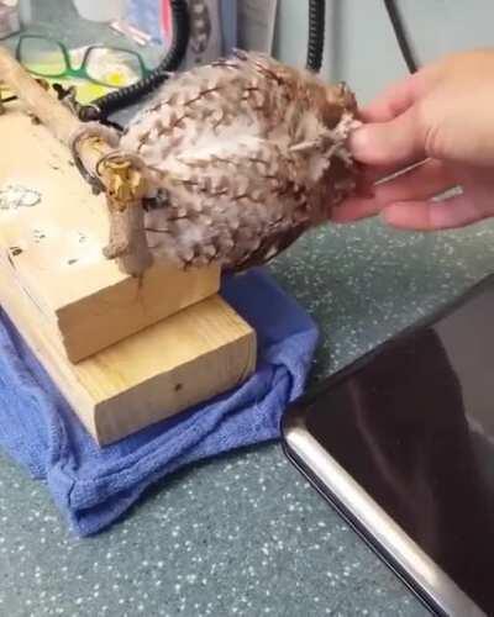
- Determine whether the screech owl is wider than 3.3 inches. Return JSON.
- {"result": true}
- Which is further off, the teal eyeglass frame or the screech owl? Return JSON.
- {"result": "teal eyeglass frame"}
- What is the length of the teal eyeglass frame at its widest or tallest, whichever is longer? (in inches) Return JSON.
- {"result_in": 5.3}
